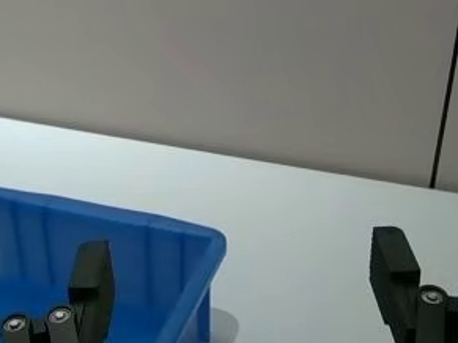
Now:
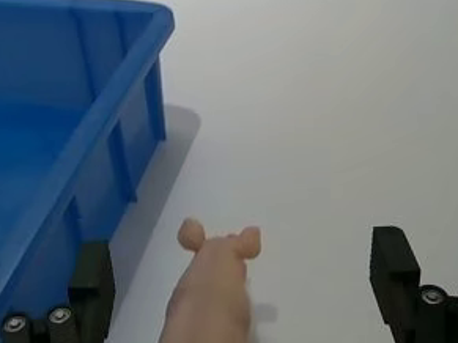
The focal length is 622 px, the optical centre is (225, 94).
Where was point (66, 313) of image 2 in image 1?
on the gripper
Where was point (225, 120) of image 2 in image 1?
[260, 325]
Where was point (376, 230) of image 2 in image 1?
on the gripper
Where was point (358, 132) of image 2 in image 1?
out of view
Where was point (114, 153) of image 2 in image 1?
out of view
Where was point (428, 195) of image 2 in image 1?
out of view
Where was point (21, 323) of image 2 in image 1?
on the gripper
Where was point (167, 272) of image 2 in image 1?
out of view
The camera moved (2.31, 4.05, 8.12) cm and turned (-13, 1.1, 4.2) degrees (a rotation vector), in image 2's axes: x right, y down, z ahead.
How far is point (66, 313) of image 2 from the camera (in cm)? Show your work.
Same point in image 1: it moves with the camera, so can't triangulate
Depth ≈ 14.9 cm
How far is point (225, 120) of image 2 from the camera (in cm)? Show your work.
Same point in image 1: (260, 325)
Lens distortion: small
Without the rotation = (260, 325) rotated by (13, -1.1, -4.2) degrees = (257, 172)
Shift in y = 172 - 120 = 52 px
Pixels from centre = 172 - 94 = 78 px
Depth = (focal length · move down - pixels from centre · move ahead) / shift = (622 · 4.05 - 78 · 8.12) / 52 = (2519.1 - 633.36) / 52 = 1885.74 / 52 = 36.3 cm
